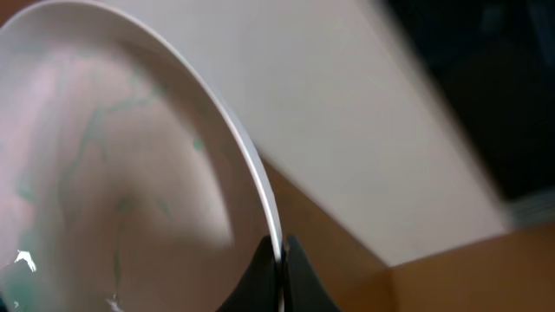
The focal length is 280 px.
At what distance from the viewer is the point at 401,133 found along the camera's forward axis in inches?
23.88

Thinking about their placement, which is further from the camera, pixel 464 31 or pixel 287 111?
pixel 287 111

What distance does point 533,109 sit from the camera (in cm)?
53.6

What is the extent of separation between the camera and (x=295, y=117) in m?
0.615

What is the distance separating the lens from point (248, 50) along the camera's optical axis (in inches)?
21.03

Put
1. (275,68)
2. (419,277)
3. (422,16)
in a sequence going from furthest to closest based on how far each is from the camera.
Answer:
1. (419,277)
2. (275,68)
3. (422,16)

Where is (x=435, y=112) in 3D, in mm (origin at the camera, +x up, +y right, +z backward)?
(86, 325, -566)

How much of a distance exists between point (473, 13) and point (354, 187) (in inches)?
17.09

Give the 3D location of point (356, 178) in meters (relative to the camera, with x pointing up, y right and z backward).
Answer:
(-0.058, 0.205, -0.706)

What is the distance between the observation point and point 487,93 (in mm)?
528

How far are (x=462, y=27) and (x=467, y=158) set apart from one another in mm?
298

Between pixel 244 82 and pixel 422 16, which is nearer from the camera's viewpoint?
pixel 422 16

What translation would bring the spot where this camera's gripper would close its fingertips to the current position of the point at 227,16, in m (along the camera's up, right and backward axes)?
(0.281, -0.084, -0.405)

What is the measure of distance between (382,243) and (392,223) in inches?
4.00

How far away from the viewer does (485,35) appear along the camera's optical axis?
0.468 meters

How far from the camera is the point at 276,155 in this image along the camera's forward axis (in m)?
0.691

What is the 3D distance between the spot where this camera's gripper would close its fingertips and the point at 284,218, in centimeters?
52.9

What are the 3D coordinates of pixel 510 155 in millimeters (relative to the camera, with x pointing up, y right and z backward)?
(-2, 512, -606)

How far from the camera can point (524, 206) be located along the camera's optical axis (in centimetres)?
69.3

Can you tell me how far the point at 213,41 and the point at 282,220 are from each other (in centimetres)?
38.8

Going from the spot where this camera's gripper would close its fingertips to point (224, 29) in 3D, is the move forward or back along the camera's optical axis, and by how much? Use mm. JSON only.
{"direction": "forward", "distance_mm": 420}

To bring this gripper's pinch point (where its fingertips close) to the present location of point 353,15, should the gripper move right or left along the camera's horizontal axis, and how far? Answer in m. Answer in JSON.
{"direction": "right", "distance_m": 0.133}

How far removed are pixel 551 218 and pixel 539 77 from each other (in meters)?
0.406

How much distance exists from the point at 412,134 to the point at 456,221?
0.335 m

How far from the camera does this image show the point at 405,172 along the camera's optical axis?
67.5 cm

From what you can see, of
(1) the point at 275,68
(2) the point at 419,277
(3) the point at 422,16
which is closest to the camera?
(3) the point at 422,16

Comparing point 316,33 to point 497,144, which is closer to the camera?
point 316,33
